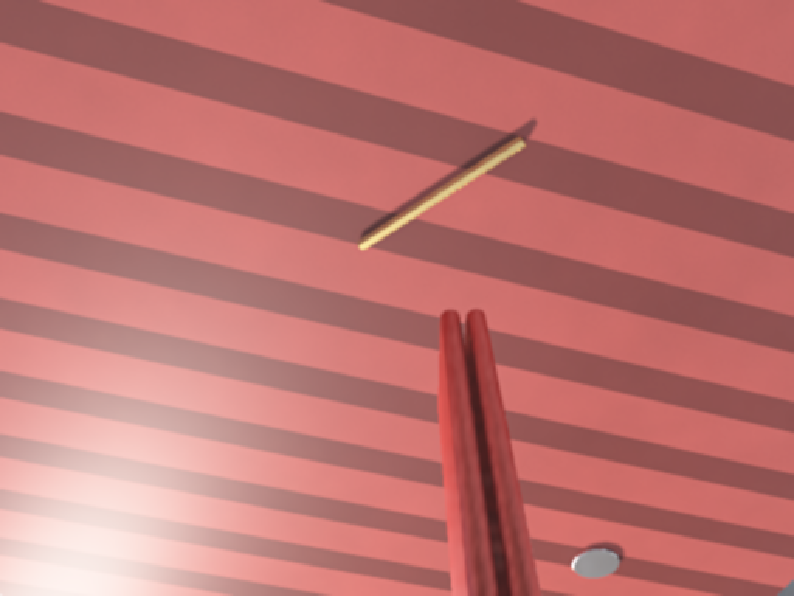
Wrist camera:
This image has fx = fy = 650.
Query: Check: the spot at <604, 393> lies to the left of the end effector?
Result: no
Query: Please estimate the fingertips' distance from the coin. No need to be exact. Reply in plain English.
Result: Something like 21 centimeters.
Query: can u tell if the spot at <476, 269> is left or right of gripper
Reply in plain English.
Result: I'm going with right.
